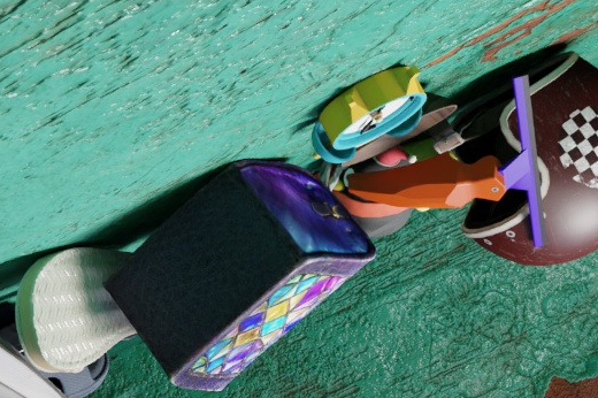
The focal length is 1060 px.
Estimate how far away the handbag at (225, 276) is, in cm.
99.1
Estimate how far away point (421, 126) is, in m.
0.972
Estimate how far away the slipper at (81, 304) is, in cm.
97.4
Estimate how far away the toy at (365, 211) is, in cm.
114.9
